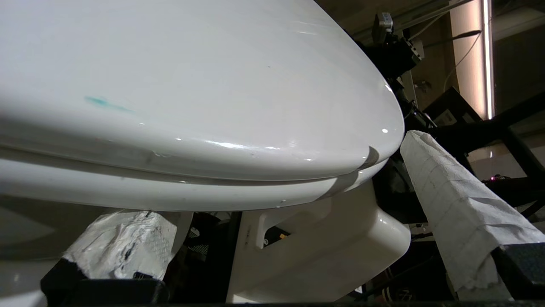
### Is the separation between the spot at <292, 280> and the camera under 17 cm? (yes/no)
No.

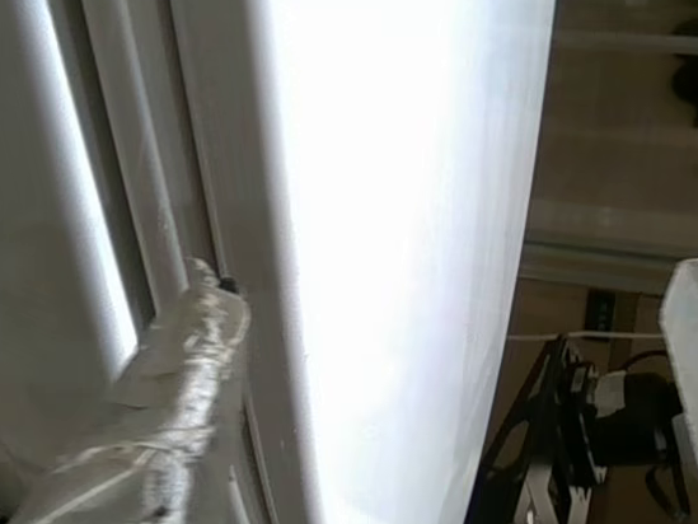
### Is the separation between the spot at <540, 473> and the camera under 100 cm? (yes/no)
Yes.

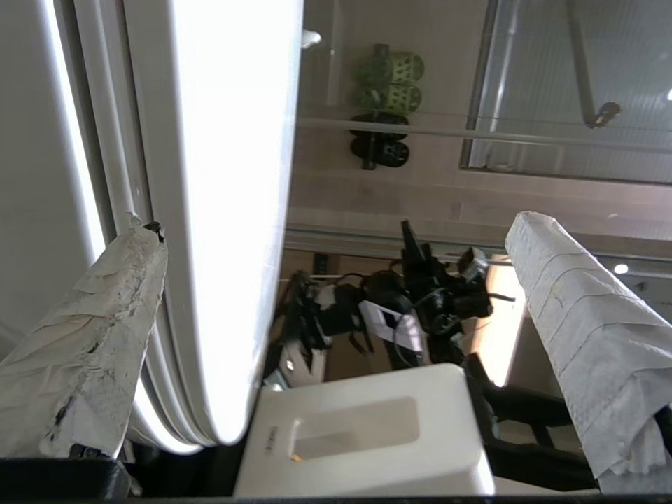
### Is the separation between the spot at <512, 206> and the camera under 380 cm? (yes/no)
Yes.

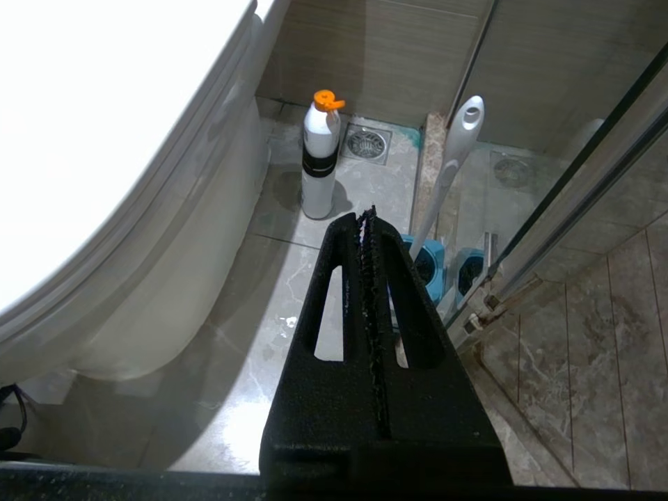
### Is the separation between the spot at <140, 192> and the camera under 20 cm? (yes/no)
No.

